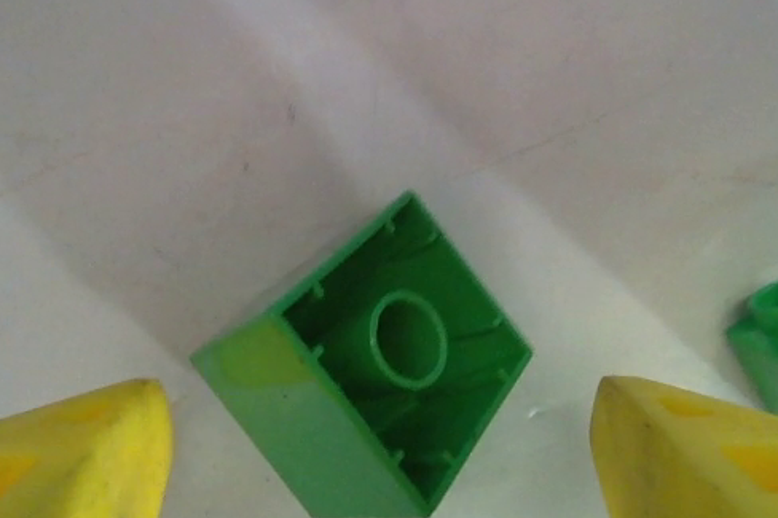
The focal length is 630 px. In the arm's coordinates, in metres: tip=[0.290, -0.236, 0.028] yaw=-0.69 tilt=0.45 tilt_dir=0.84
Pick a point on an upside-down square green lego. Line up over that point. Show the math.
Upside-down square green lego: at (370, 354)
Going straight down, the gripper lands at: (381, 410)
Error right in the image ≈ -0.001 m
Error up in the image ≈ 0.012 m
Image right, in the arm's axes = (cos(yaw), sin(yaw)) = (cos(-0.69), sin(-0.69)) = (0.771, -0.637)
Image up, in the arm's axes = (-sin(yaw), cos(yaw)) = (0.637, 0.771)
Move = error right * image right + error up * image up = -0.001 * (0.771, -0.637) + 0.012 * (0.637, 0.771) = (0.007, 0.010) m
Target = tip + move = (0.290, -0.236) + (0.007, 0.010) = (0.297, -0.226) m
Length of the move = sqrt(0.007^2 + 0.010^2) = 0.012 m
Already lined up (within 0.02 m)? 0.012 < 0.02, so yes
